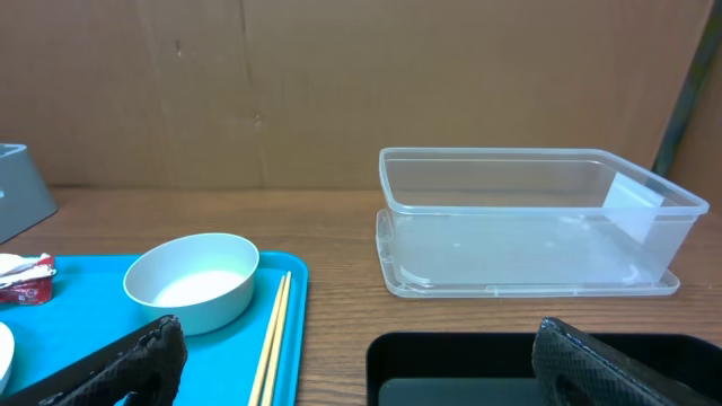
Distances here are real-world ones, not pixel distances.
(1) How long would a straight line from point x=305, y=217 to point x=270, y=321 be? A rough figure will do.
Solution: 9in.
(2) which of point x=411, y=252 and point x=582, y=342 does the camera see from farther away
Solution: Point x=411, y=252.
(3) Let me check the distance from point x=411, y=252 to point x=151, y=78. A rough figure will do.
Solution: 19in.
(4) Along the viewing direction, how far away is point x=305, y=217? A rough figure will do.
Solution: 22in.
(5) How far is point x=582, y=342 away from point x=139, y=267? A rough figure will do.
Solution: 15in.
(6) How far off is point x=645, y=248 from whoever took this picture? A rough figure will do.
Solution: 14in.
(7) What's the range from the camera to point x=151, y=78? A rough figure will do.
Solution: 22in.
